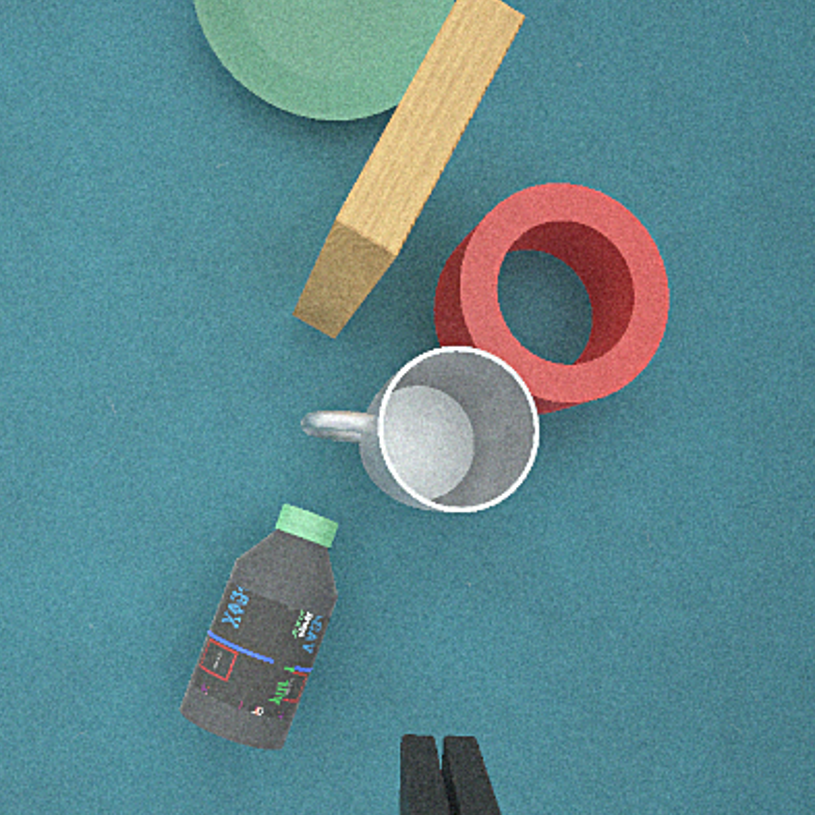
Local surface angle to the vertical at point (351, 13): 90°
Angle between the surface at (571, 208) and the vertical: 90°
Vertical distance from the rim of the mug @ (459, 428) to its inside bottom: 7.3cm
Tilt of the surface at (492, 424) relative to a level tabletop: 85°
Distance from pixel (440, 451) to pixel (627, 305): 12.6cm
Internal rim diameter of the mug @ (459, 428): 7.4cm
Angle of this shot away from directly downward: 16°
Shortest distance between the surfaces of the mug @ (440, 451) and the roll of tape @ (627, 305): 0.5cm
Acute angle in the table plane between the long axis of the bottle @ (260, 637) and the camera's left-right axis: 70°
